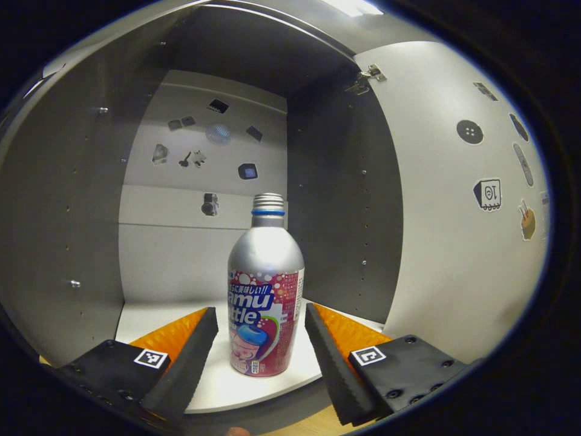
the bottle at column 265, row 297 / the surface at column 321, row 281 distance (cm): 26
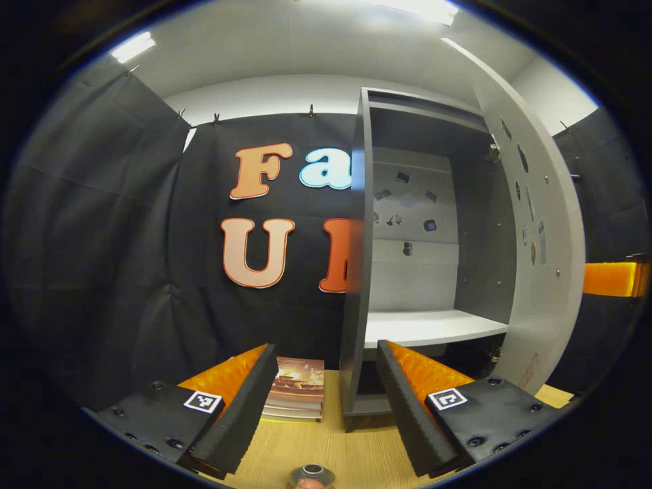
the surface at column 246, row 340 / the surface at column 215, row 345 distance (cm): 20
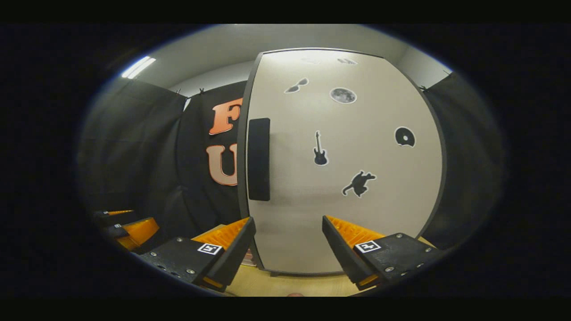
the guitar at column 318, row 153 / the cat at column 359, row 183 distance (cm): 9
